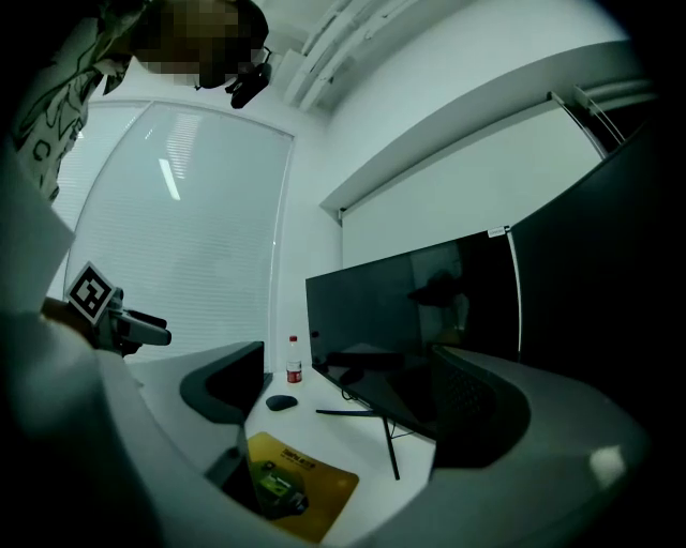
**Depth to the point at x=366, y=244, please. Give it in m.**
0.855 m

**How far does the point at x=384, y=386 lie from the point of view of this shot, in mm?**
300 mm

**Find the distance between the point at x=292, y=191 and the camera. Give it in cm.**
93.5 cm

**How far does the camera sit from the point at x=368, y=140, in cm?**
68.7 cm

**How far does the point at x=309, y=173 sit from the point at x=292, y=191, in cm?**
21.5 cm

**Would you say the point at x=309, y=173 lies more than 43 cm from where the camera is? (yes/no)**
yes

